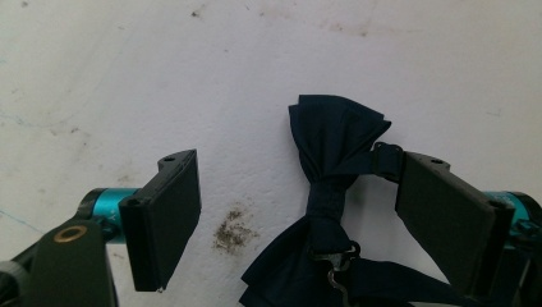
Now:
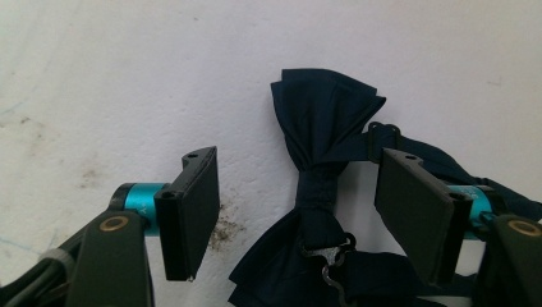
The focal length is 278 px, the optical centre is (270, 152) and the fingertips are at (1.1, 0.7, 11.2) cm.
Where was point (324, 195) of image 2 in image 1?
[332, 205]
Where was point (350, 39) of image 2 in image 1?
[361, 71]
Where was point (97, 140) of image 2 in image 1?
[133, 149]
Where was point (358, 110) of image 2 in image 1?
[366, 132]
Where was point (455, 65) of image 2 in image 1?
[457, 97]
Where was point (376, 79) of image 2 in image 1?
[383, 107]
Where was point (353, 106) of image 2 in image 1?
[361, 128]
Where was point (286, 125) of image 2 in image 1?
[301, 142]
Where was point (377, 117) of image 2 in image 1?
[383, 139]
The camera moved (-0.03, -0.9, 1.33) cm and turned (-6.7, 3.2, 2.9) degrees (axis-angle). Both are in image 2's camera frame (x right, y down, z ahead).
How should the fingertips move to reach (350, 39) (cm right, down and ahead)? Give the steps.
Same point in image 1: (361, 71)
Lens distortion: small
Without the rotation = (361, 71) rotated by (6.7, -3.2, -2.9) degrees = (342, 32)
Shift in x = 342 - 350 = -8 px, too small to triangulate
Estimated depth ≈ 15.0 cm
Right of the camera = (x - centre x) * depth / focal length = (350 - 270) * 15.0 / 278 = 4.3 cm
Down from the camera = (y - centre y) * depth / focal length = (39 - 152) * 15.0 / 278 = -6.1 cm
From the fingertips = (right, down, depth) - fingertips = (4.3, -6.1, 15.0) - (1.1, 0.7, 11.2) = (3.2, -6.8, 3.8) cm
Would closing now pinch that exact spot? no
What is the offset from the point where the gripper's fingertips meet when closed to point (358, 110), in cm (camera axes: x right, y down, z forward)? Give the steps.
Same point in image 1: (366, 132)
Lens distortion: small
Without the rotation = (366, 132) rotated by (6.7, -3.2, -2.9) degrees = (348, 95)
Shift in y = 95 - 110 = -15 px
Pixels from centre = 95 - 152 = -57 px
Depth = (focal length * move down - pixels from centre * move ahead) / shift = (278 * (-0.9) - (-57) * 1.33) / (-15) = (-250.2 - (-75.81)) / (-15) = -174.39 / (-15) = 11.6 cm
Right of the camera = (x - centre x) * depth / focal length = (358 - 270) * 11.6 / 278 = 3.7 cm
Down from the camera = (y - centre y) * depth / focal length = (110 - 152) * 11.6 / 278 = -1.8 cm
From the fingertips = (right, down, depth) - fingertips = (3.7, -1.8, 11.6) - (1.1, 0.7, 11.2) = (2.6, -2.5, 0.4) cm
Would closing now pinch that exact spot? no
